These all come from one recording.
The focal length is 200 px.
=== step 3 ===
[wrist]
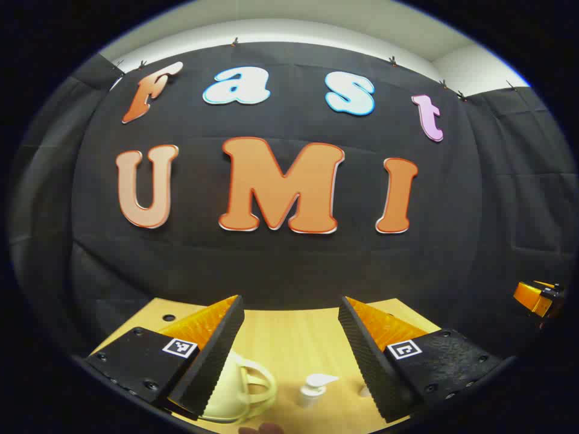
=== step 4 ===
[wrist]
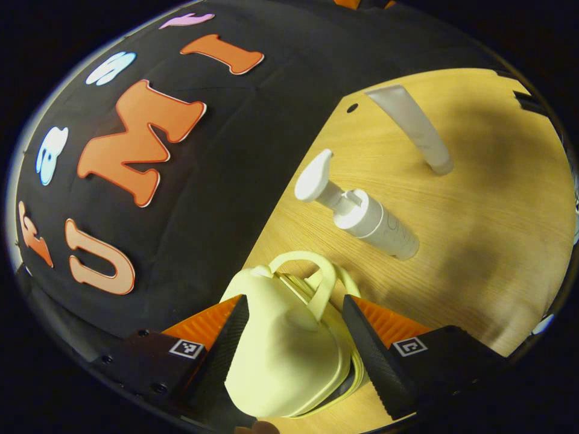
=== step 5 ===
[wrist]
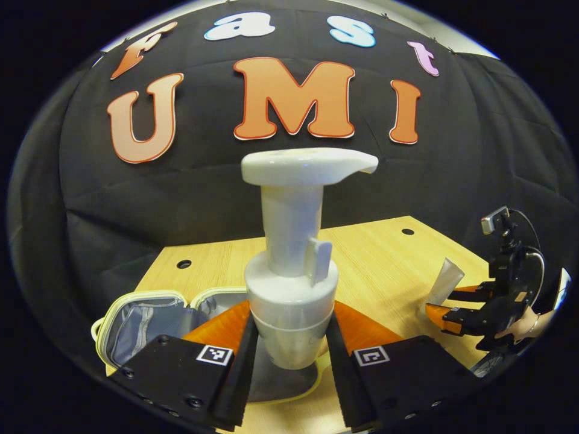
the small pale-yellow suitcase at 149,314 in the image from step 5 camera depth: 31.4 cm
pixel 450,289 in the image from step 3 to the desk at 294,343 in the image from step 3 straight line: 65.3 cm
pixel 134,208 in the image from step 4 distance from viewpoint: 44.7 cm
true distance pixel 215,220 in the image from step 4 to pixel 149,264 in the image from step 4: 30.3 cm
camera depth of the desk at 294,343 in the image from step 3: 50.5 cm
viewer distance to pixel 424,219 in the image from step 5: 79.8 cm
